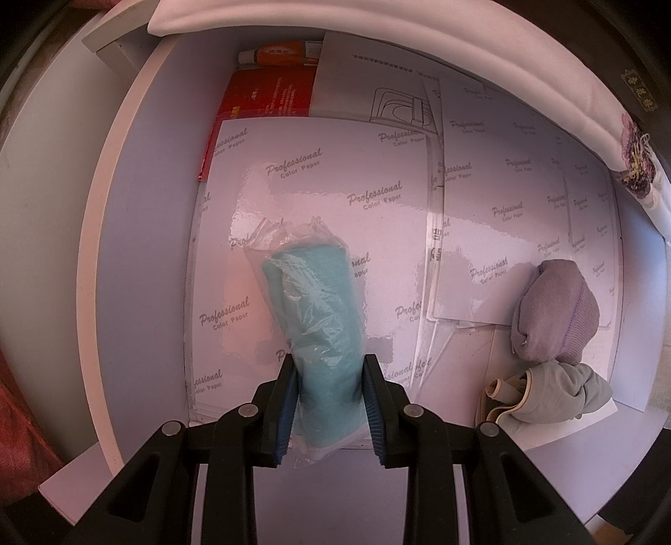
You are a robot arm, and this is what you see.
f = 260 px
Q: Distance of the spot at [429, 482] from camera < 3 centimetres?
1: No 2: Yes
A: 1
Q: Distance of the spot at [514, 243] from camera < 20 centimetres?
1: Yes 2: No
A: 1
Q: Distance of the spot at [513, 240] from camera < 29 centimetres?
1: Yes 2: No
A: 1
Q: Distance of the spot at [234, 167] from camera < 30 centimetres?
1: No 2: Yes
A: 2
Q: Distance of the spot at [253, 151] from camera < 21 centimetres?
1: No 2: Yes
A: 2
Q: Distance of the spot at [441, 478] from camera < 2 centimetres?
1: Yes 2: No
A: 2
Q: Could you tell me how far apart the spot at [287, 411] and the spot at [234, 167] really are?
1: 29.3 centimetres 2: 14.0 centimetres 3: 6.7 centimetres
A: 2
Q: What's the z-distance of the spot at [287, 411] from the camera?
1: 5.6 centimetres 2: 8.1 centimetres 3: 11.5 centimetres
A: 2
